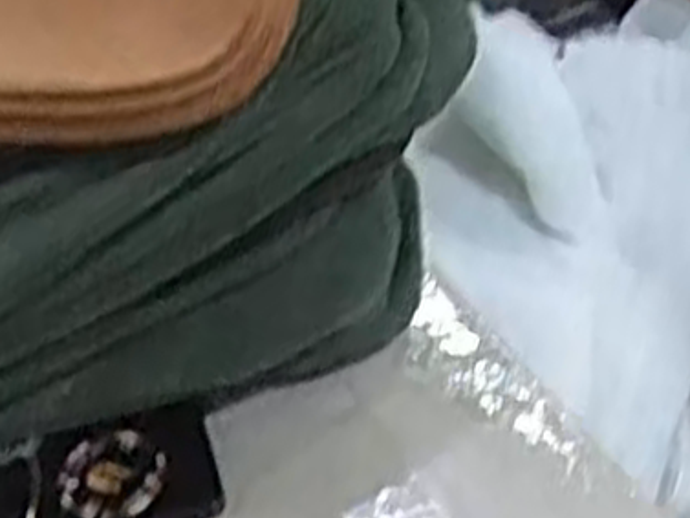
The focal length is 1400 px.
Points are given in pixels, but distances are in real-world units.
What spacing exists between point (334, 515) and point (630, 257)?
2.564 ft

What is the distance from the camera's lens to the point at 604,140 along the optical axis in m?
1.43

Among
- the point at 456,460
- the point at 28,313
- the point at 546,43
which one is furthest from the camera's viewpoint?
the point at 546,43

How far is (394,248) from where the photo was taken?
0.84m

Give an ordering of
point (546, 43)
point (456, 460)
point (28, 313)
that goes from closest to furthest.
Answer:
point (28, 313) < point (456, 460) < point (546, 43)

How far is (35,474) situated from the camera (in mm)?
748

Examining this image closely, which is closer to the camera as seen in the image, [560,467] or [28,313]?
[28,313]

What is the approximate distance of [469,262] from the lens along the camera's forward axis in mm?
1416

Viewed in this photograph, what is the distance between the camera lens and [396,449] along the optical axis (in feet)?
2.53

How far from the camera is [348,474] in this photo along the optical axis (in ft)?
2.51

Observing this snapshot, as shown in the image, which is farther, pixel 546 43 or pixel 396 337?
pixel 546 43

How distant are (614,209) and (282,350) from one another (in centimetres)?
74.2

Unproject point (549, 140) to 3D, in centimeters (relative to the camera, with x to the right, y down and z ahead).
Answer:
(20.4, -11.9, 142.3)

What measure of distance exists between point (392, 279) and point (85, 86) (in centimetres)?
24.3

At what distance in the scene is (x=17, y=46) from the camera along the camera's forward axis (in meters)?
0.67

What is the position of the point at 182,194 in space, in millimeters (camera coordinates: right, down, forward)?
(-81, -32, 690)

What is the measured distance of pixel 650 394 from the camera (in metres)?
1.50

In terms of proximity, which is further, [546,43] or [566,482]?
[546,43]

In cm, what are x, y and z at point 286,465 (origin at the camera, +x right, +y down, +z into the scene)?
(-3.2, 11.3, 76.2)

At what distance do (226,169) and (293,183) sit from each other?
41mm

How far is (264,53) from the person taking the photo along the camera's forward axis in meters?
0.69

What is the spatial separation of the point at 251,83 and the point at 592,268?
81.3 centimetres
